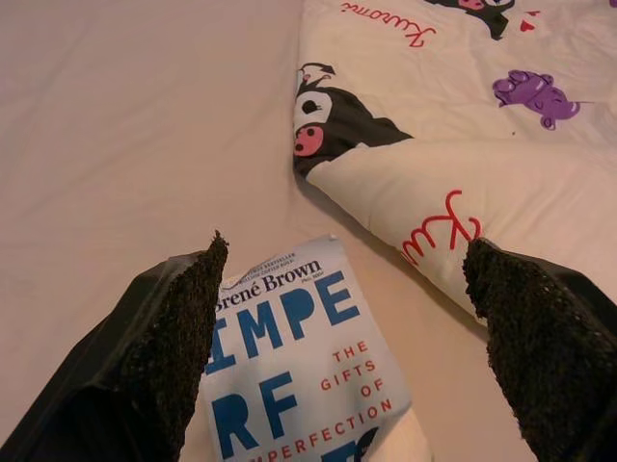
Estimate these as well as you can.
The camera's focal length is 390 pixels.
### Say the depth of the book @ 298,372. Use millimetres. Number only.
292

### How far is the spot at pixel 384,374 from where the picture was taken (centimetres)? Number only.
27.8

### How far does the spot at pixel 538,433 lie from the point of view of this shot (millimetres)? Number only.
75

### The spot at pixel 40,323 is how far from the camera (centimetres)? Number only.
32.2

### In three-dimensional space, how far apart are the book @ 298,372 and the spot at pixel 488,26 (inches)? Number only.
22.0

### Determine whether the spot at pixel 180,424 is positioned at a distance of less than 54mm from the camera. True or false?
false

